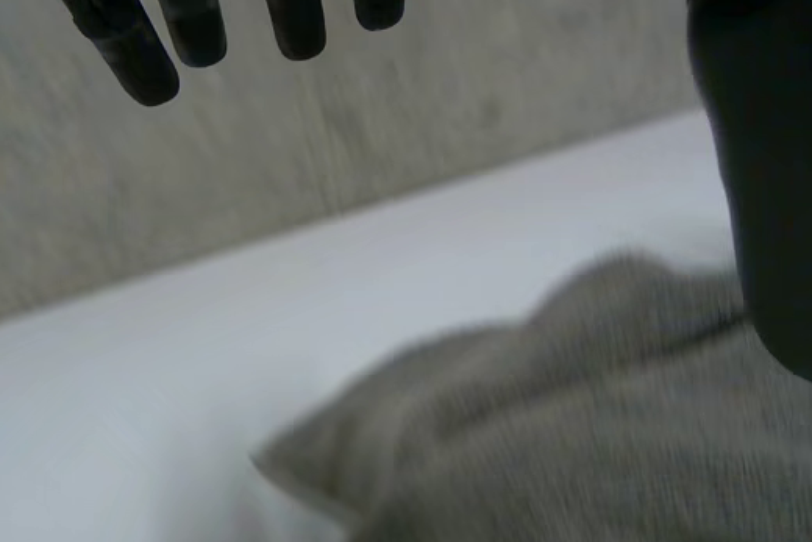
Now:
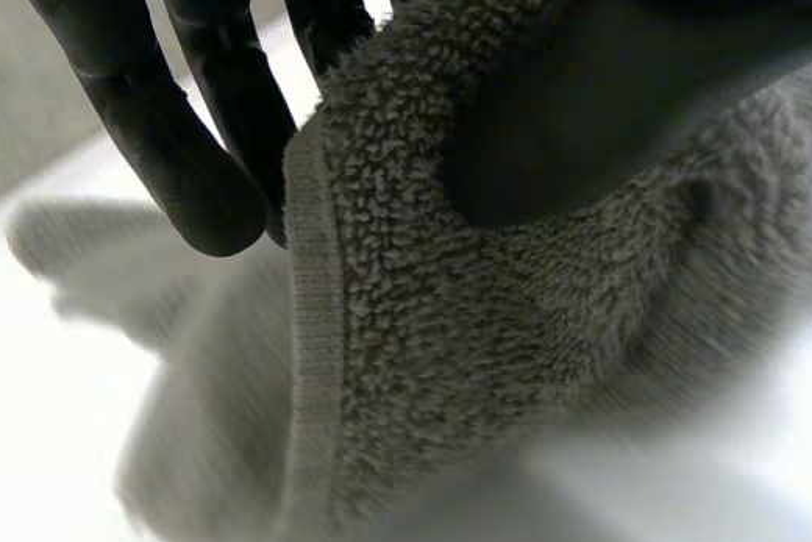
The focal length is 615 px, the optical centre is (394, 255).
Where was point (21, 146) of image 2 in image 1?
[116, 253]
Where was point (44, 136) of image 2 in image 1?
[141, 249]
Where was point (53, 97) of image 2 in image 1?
[164, 216]
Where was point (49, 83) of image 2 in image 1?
[164, 203]
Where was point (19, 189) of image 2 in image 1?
[98, 294]
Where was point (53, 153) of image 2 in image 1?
[143, 267]
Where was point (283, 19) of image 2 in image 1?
[408, 198]
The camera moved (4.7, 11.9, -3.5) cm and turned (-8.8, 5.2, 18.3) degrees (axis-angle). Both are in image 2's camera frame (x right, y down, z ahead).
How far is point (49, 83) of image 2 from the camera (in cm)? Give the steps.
Match in image 1: (164, 203)
Lens distortion: small
Without the rotation = (164, 203) rotated by (8.8, -5.2, -18.3) degrees = (74, 193)
Shift in y = 193 − 83 = 110 px
Pixels from centre = 193 − 255 = -62 px
Depth = (focal length × move down − pixels from centre × move ahead) ÷ shift = (615 × 11.9 − (-62) × (-3.5)) ÷ 110 = (7318.5 − 217) ÷ 110 = 7101.5 ÷ 110 = 64.6 cm
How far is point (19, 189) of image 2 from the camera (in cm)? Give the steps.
Match in image 1: (98, 294)
Lens distortion: small
Without the rotation = (98, 294) rotated by (8.8, -5.2, -18.3) degrees = (44, 304)
Shift in y = 304 − 189 = 115 px
Pixels from centre = 304 − 255 = 49 px
Depth = (focal length × move down − pixels from centre × move ahead) ÷ shift = (615 × 11.9 − 49 × (-3.5)) ÷ 115 = (7318.5 − (-171.5)) ÷ 115 = 7490 ÷ 115 = 65.1 cm
